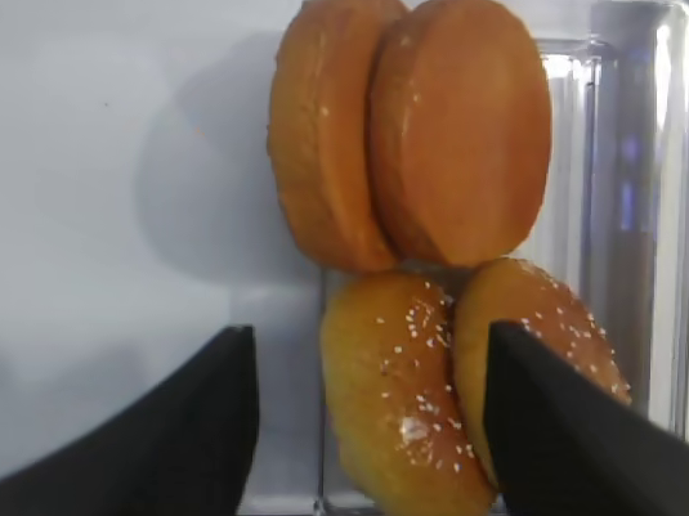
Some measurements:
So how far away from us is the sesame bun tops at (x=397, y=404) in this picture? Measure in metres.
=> About 0.190 m.
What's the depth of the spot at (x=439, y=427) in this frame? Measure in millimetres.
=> About 193 mm.
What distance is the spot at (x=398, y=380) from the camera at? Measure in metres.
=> About 0.194 m.
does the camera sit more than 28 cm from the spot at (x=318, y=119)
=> Nope.
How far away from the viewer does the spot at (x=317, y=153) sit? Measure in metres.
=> About 0.178 m.
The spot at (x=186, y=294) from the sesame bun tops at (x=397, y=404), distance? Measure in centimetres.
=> About 11.7 cm.
